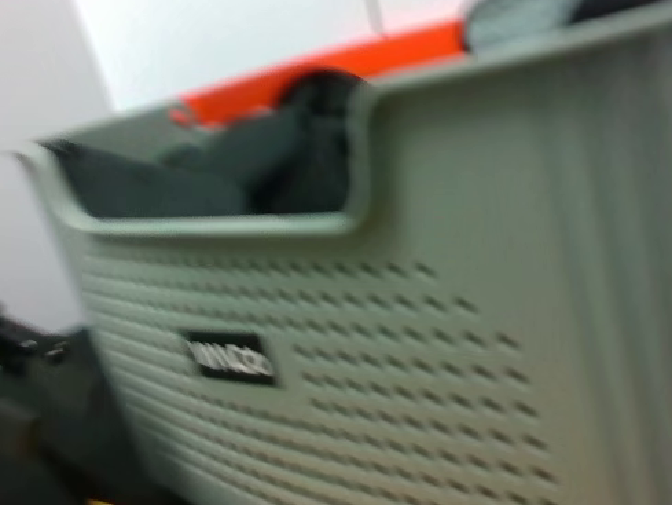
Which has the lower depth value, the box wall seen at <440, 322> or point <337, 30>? The box wall seen at <440, 322>
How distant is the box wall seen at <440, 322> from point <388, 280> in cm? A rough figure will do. 2 cm
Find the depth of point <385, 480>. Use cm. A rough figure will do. 28 cm
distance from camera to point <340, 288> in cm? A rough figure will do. 26 cm
